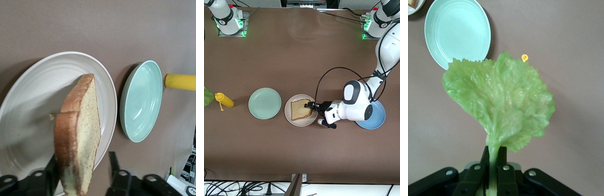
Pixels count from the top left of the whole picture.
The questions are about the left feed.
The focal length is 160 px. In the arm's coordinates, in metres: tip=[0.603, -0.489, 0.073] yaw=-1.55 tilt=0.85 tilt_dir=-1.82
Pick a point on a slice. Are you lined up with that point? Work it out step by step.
Slice: at (80, 130)
Spot straight below the gripper: (85, 159)
Error right in the image ≈ -0.015 m
Error up in the image ≈ 0.043 m
Image right, in the arm's axes = (cos(yaw), sin(yaw)) = (cos(-1.55), sin(-1.55)) = (0.021, -1.000)
Image up, in the arm's axes = (-sin(yaw), cos(yaw)) = (1.000, 0.021)
Move = error right * image right + error up * image up = -0.015 * (0.021, -1.000) + 0.043 * (1.000, 0.021) = (0.043, 0.016) m
New position = tip + move = (0.603, -0.489) + (0.043, 0.016) = (0.646, -0.473) m
Length of the move = sqrt(0.043^2 + 0.016^2) = 0.046 m
Lined up (within 0.02 m)? 0.046 >= 0.02, so no
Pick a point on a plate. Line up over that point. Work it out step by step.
Plate: at (24, 105)
Spot straight below the gripper: (85, 159)
Error right in the image ≈ -0.024 m
Error up in the image ≈ 0.051 m
Image right, in the arm's axes = (cos(yaw), sin(yaw)) = (cos(-1.55), sin(-1.55)) = (0.021, -1.000)
Image up, in the arm's axes = (-sin(yaw), cos(yaw)) = (1.000, 0.021)
Move = error right * image right + error up * image up = -0.024 * (0.021, -1.000) + 0.051 * (1.000, 0.021) = (0.050, 0.025) m
New position = tip + move = (0.603, -0.489) + (0.050, 0.025) = (0.653, -0.464) m
Length of the move = sqrt(0.050^2 + 0.025^2) = 0.056 m
Lined up already (within 0.02 m)? 0.056 >= 0.02, so no
